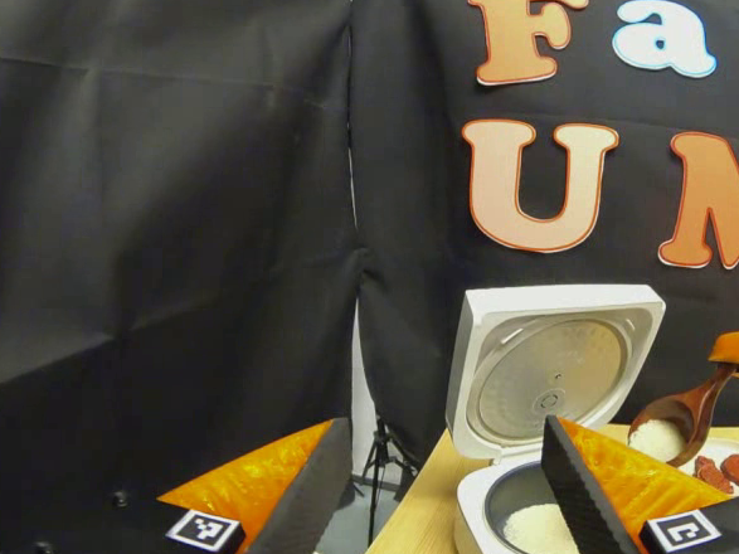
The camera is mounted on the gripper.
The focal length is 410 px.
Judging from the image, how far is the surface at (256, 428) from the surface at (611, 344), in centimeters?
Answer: Approximately 61.5 cm.
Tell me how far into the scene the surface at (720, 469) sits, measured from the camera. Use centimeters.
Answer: Approximately 41.7 cm.
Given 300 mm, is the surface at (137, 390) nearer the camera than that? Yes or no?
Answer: No.
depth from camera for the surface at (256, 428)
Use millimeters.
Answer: Approximately 683 mm.
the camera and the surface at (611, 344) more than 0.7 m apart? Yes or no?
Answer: No.
